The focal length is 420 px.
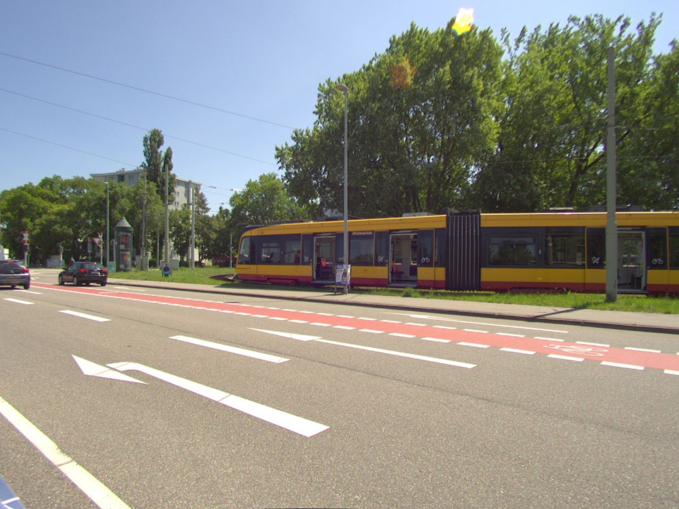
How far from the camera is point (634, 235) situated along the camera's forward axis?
61.2 ft

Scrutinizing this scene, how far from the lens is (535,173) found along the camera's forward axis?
30.9 metres

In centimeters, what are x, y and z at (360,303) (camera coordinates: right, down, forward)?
(70, 168, 1491)

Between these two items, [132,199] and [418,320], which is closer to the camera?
[418,320]

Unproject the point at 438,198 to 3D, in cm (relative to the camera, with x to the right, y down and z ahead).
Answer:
(876, -482, 3832)

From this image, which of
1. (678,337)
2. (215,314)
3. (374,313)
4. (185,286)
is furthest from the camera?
(185,286)

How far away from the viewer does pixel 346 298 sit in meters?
16.8

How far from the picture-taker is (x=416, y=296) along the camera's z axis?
16.3 meters

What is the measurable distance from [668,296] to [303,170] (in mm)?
23847

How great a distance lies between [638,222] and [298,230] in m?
14.1

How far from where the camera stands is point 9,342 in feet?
23.8

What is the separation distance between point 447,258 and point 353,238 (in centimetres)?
441

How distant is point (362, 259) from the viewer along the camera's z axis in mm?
22318

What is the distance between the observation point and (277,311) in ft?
40.4

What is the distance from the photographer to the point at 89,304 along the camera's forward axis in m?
13.6

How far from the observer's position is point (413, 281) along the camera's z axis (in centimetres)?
2082

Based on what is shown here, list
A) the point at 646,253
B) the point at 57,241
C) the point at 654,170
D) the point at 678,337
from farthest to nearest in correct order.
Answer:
the point at 57,241, the point at 654,170, the point at 646,253, the point at 678,337

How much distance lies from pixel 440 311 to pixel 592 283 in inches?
290

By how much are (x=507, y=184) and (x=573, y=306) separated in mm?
16919

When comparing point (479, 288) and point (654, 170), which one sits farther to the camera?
point (654, 170)

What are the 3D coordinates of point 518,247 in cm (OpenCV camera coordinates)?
(787, -29, 1924)

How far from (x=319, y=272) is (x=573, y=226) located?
38.4 feet

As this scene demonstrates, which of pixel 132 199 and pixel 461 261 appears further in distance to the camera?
pixel 132 199
